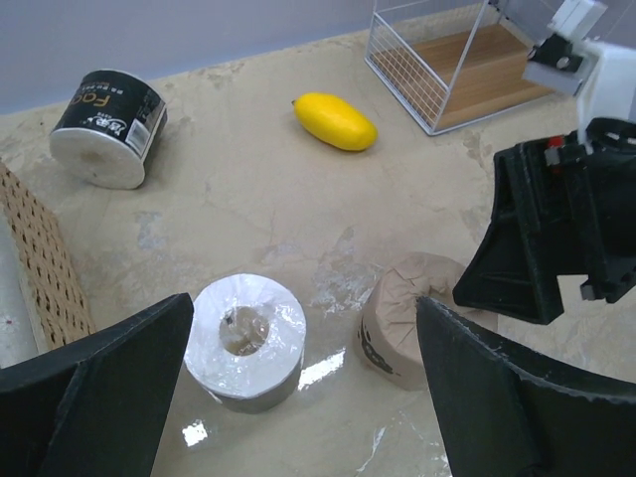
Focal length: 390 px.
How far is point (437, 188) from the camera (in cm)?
52.7
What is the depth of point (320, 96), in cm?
52.2
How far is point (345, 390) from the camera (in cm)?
38.6
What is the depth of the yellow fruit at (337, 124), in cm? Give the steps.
Actual span ≈ 11.5 cm
Edge pixels: (299, 97), (368, 146)
Span in pixels = √((368 - 299)² + (146 - 97)²) = 85 px
Distance = focal length · actual span / span in pixels = 390 · 11.5 / 85 = 52.8 cm
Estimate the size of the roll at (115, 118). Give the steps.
Actual span ≈ 13.7 cm
Edge pixels: (85, 179), (136, 77)
Span in pixels = √((136 - 85)² + (179 - 77)²) = 114 px
